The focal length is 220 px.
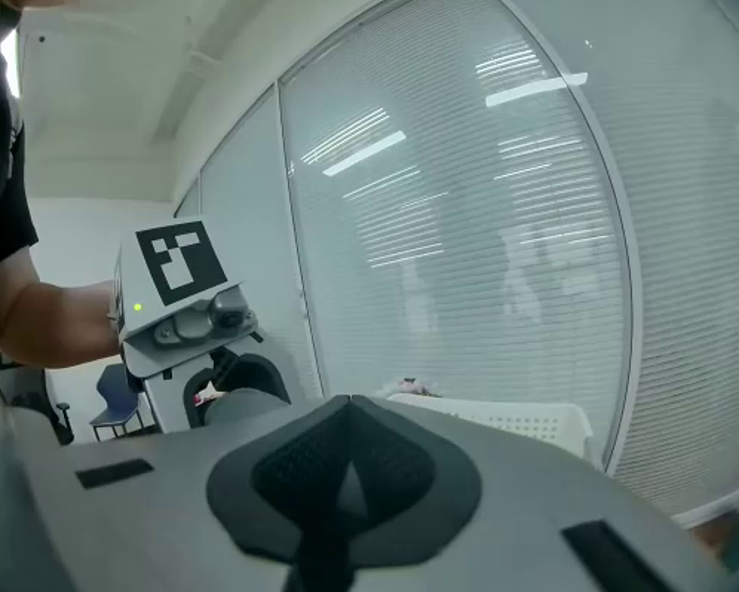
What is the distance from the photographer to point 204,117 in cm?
131.5

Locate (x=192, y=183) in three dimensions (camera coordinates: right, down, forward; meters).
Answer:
(-1.546, -0.986, 1.479)

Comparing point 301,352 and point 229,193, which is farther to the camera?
point 229,193

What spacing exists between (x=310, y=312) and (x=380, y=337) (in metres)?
0.33

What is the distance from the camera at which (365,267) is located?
776mm

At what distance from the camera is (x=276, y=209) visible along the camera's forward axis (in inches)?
37.30

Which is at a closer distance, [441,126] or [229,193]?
[441,126]

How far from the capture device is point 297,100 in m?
0.82

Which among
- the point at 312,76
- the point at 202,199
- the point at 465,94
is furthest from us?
the point at 202,199

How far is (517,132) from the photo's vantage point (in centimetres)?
47.5

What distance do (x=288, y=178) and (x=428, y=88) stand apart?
26.38 inches

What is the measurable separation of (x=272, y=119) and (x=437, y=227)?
103.5 cm

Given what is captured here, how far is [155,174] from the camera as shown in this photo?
170.1 centimetres

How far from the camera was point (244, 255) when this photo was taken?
1.13 metres

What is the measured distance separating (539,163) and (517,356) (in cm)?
53.1

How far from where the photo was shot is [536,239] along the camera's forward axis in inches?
20.30

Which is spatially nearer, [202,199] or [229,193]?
[229,193]

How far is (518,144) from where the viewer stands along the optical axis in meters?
0.48

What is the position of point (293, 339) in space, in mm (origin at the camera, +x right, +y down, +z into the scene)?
(-353, 204, 997)

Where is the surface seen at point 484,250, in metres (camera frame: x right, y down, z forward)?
(0.322, -0.125, 0.587)

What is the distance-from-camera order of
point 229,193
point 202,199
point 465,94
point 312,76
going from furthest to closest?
point 202,199 > point 229,193 > point 312,76 > point 465,94

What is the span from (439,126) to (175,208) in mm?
2613

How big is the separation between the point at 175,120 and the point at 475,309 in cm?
344.4
